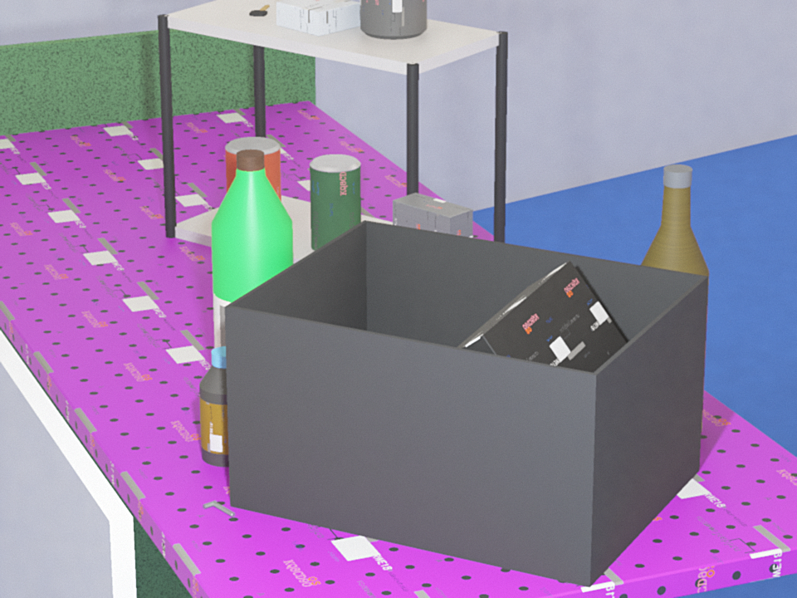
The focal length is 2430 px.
Camera-to-can near (334, 197) range, in feet? Leave out the unit. 10.3
Find the distance between the hex key near (218, 507) and the camera. [feet] Leave out the unit. 8.2
I'd like the distance from the camera to the box near (318, 16). [feet] Leave out the unit. 10.1
What's the 3D distance the box near (318, 16) to point (606, 107), in feet? Leave out the unit. 11.1
Report the point-to-point distance between point (276, 405) and point (417, 335). [feet] Leave out the unit. 1.0
From the hex key near (218, 507), how far is the can near (334, 197), in feet? Leave out the unit. 2.4
In this picture, how far from the camera is point (276, 405), in feet? Leave out the unit. 8.0
